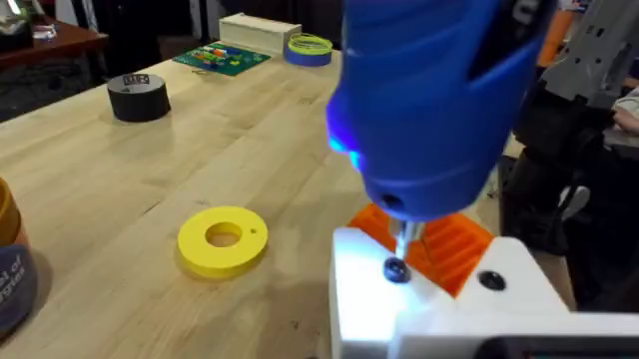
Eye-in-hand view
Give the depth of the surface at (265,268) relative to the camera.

It's roughly 35.7 centimetres from the lens.

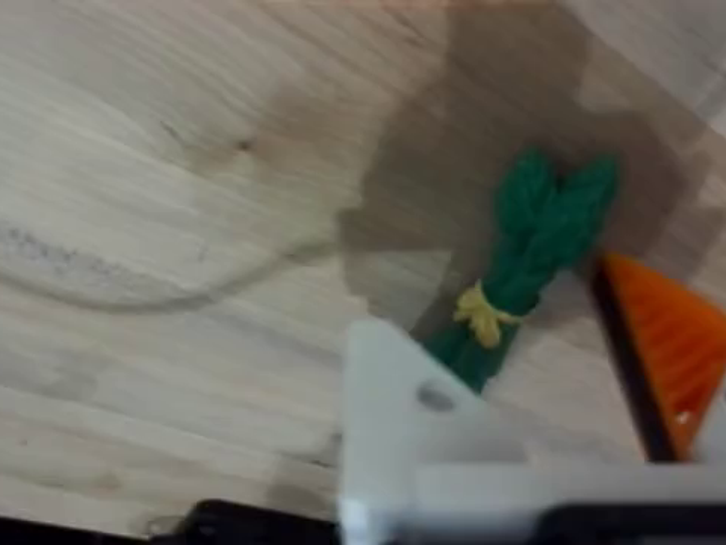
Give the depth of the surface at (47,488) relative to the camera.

It's roughly 25.7 centimetres from the lens.

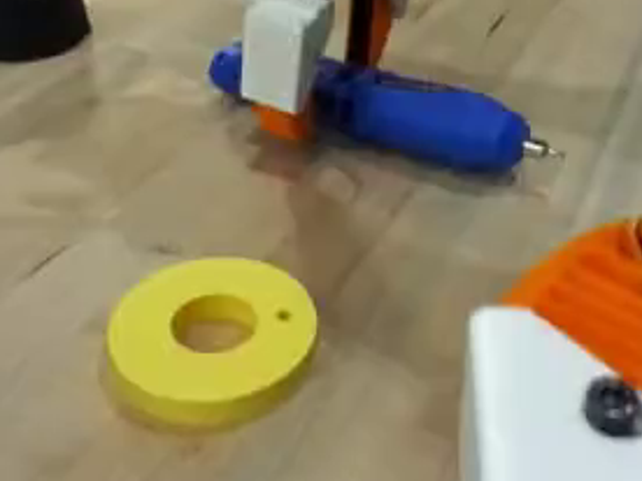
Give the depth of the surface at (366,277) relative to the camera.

It's roughly 42.6 centimetres from the lens.

